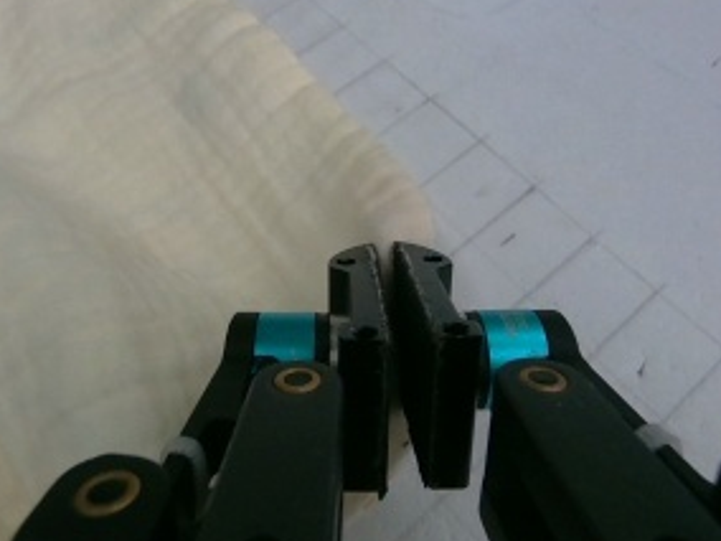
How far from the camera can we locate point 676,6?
0.578 feet

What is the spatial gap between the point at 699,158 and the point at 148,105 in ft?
0.499

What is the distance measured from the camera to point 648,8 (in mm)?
176

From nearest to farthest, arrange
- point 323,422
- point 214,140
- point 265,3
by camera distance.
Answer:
point 323,422 → point 214,140 → point 265,3

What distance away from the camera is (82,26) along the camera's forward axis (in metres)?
0.166

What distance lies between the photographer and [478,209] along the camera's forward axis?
14.5cm

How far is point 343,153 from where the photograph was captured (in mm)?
130

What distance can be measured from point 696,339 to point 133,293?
128mm

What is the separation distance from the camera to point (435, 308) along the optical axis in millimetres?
84

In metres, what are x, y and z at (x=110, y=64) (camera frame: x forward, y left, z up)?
(0.160, 0.075, 0.062)

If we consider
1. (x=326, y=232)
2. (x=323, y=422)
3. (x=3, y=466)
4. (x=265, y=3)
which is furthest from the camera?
(x=265, y=3)

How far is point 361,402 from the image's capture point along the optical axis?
79 mm

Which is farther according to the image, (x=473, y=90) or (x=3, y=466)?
(x=473, y=90)

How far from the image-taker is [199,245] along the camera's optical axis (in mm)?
129

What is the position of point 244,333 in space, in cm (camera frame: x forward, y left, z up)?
(8.7, 1.8, -1.0)

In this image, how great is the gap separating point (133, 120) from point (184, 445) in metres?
0.114

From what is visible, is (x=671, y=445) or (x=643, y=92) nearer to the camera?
(x=671, y=445)

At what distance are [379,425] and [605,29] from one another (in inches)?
5.95

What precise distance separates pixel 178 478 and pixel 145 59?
13.9cm

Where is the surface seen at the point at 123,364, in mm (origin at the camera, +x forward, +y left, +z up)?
(107, 47, -19)

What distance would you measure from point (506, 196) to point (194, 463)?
4.29 inches

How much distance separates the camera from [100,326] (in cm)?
11.1

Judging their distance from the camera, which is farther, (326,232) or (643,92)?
(643,92)
